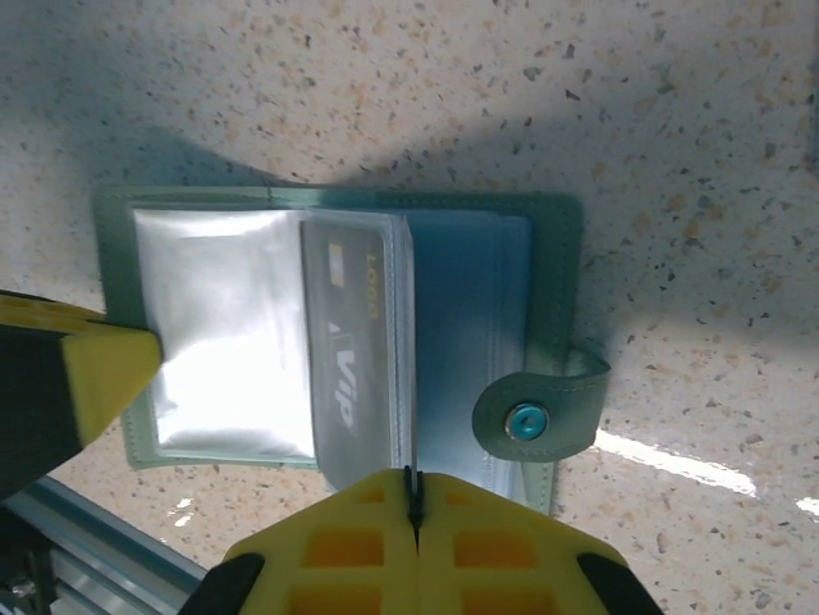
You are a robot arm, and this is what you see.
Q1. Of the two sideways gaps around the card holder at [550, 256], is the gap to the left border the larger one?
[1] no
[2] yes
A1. 2

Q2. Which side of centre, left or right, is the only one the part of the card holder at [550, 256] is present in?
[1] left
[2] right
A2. 2

